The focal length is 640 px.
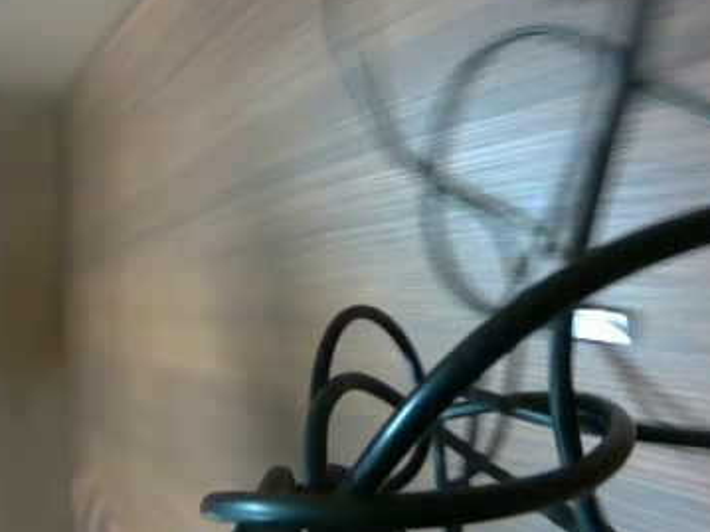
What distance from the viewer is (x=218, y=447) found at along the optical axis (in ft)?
1.78

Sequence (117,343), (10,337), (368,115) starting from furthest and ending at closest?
(10,337) → (117,343) → (368,115)

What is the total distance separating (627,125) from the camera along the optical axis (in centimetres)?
24.5

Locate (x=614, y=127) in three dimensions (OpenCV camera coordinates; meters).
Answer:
(0.099, -0.053, 0.250)

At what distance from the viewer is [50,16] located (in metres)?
0.69

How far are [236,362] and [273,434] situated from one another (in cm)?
7.2

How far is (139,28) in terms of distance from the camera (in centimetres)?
67.2

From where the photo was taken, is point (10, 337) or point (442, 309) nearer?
point (442, 309)

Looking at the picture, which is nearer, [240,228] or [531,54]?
[531,54]

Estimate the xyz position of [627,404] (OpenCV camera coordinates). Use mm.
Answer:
(103, 53, 249)

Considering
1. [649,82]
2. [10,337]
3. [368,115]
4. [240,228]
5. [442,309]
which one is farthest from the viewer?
[10,337]

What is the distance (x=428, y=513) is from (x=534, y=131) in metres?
0.23

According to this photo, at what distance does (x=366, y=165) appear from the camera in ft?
1.21

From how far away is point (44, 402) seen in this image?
95.0 cm

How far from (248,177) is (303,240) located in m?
0.09

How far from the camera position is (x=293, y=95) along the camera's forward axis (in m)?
0.43

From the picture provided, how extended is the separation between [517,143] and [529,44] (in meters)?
0.04

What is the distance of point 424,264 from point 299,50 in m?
0.18

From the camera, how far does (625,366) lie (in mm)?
249

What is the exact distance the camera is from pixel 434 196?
32.7 centimetres

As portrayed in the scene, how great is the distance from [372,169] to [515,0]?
0.12m

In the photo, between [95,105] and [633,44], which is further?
[95,105]

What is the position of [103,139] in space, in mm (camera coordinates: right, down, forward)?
(-315, -159, 786)
